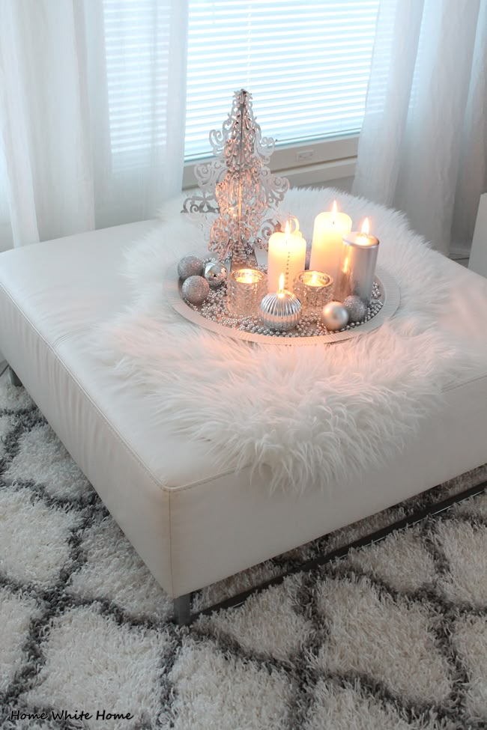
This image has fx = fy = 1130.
[request] Let me know whether the silver metallic candle at x=357, y=264 exceeds 0.1 metres in width. (Y/N)
[reply] N
[request] The length of the short white pillar candle at x=329, y=240 is what?
[reply] Estimated 0.13 metres.
[request] ok so the silver glitter christmas tree or the silver round tray, which is the big one
[reply] In real life, the silver round tray.
[request] How wide is the white faux fur throw from the gripper's point of view?
[reply] roughly 0.62 metres
[request] Roughly how far is the silver glitter christmas tree at x=238, y=185 from the short white pillar candle at x=329, y=240 in the actual scene?
[reply] Around 0.20 metres, point to point.
